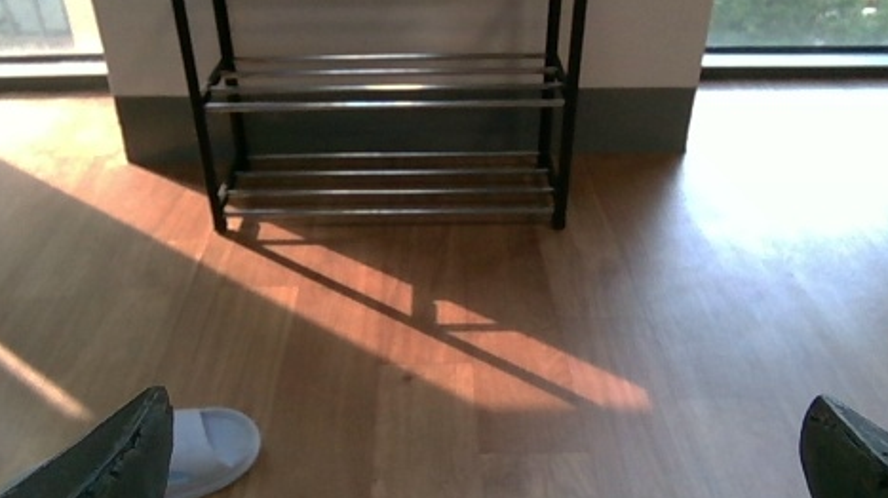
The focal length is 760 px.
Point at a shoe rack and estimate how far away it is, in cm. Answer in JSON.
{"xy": [255, 183], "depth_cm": 123.8}
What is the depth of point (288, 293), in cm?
97.9
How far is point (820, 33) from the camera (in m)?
1.54
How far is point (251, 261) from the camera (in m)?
1.04
